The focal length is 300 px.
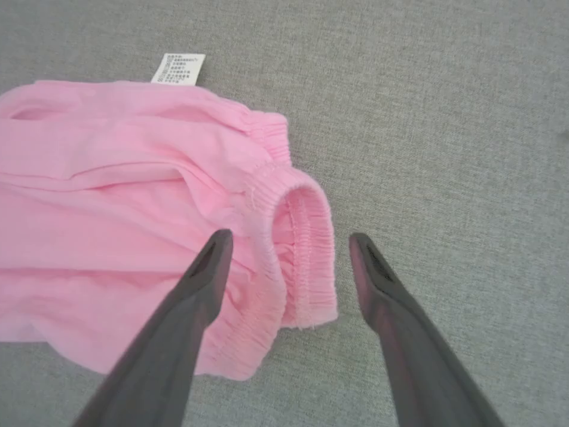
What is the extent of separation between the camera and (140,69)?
0.168 metres

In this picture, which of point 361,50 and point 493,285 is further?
point 361,50

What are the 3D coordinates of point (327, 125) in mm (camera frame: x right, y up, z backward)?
(23, 47, -156)

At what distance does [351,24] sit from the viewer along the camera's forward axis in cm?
16.4

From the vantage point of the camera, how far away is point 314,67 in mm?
162

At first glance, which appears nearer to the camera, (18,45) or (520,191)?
(520,191)

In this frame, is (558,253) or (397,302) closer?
(397,302)

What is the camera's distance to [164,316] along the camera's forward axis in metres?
0.069

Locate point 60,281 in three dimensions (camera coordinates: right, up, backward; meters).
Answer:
(-0.113, -0.035, -0.146)

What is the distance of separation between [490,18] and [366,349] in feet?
0.628

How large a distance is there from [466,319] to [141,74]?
0.706 ft

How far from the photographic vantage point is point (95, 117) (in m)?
0.152

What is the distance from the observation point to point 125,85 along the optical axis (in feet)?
0.505

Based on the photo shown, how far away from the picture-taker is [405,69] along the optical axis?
0.159 meters

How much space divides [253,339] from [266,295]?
0.020m

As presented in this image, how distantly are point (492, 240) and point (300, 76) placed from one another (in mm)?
128

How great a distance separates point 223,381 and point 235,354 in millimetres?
31

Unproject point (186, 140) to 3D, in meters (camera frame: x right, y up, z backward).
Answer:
(-0.047, 0.035, -0.141)

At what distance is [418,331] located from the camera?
69 millimetres

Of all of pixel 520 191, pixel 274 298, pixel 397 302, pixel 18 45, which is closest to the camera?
pixel 397 302

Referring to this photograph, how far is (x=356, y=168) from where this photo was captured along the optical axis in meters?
0.153

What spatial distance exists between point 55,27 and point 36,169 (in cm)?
10.4

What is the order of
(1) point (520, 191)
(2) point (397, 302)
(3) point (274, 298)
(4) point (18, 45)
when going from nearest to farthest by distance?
(2) point (397, 302) < (3) point (274, 298) < (1) point (520, 191) < (4) point (18, 45)
